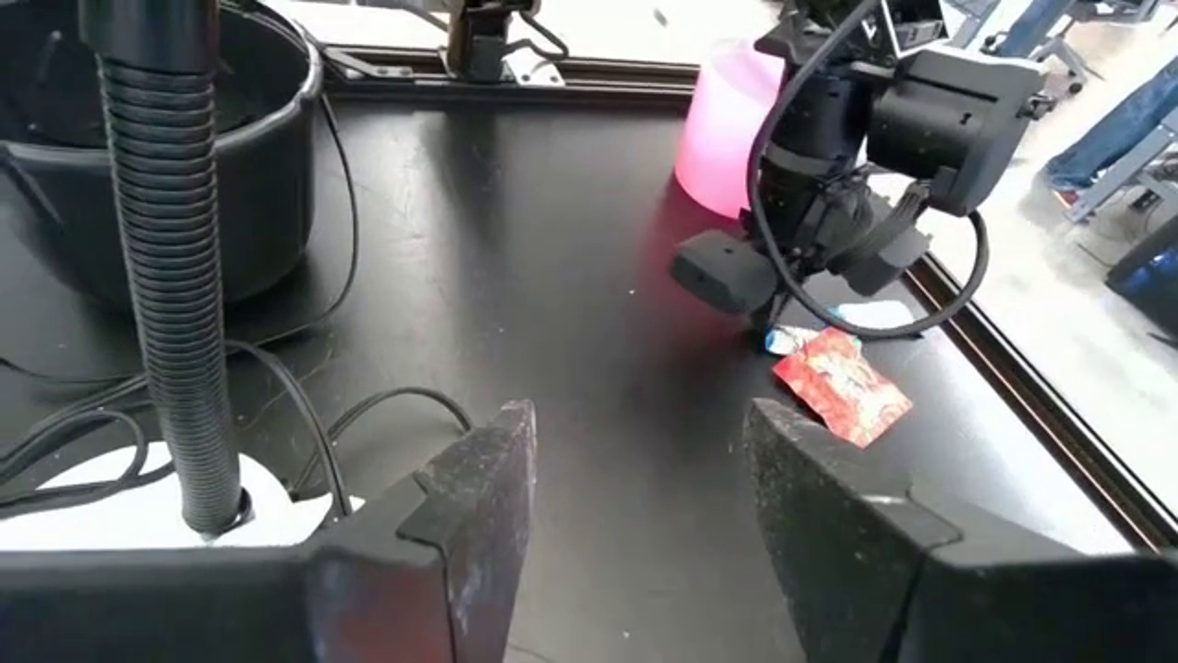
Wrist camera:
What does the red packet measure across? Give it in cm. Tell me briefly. Around 8.4cm, I'd say.
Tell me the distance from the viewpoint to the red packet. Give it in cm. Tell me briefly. The red packet sits about 45.1cm away.
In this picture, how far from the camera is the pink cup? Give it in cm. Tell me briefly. Around 51.6cm.
